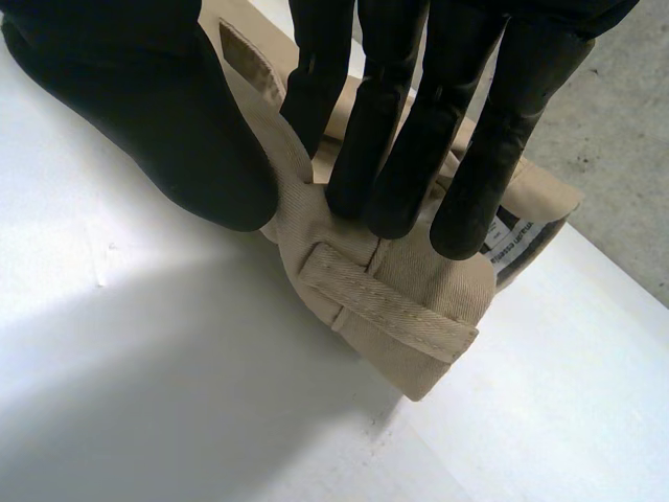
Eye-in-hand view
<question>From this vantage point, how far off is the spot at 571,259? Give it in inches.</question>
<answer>20.4 in</answer>
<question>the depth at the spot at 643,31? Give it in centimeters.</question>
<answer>51.0 cm</answer>
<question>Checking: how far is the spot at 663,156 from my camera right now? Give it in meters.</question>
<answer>0.524 m</answer>
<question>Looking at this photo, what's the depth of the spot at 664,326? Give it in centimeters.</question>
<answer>50.6 cm</answer>
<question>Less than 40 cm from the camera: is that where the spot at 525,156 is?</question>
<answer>no</answer>
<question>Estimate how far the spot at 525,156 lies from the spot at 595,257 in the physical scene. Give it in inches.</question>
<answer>7.0 in</answer>
